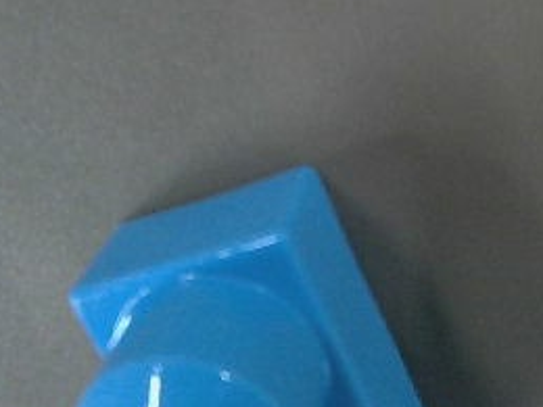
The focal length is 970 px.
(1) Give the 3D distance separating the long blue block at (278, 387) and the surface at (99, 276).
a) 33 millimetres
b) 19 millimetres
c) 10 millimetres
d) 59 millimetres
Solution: a)
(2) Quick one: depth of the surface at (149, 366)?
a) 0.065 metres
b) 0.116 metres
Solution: b)
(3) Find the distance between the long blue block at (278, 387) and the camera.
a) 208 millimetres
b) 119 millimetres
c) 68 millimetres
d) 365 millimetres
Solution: b)
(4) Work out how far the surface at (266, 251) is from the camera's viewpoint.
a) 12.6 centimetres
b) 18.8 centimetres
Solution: a)
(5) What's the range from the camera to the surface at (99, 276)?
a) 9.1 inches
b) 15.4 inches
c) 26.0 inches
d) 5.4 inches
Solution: d)
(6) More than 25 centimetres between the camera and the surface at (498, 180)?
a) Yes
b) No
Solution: b)
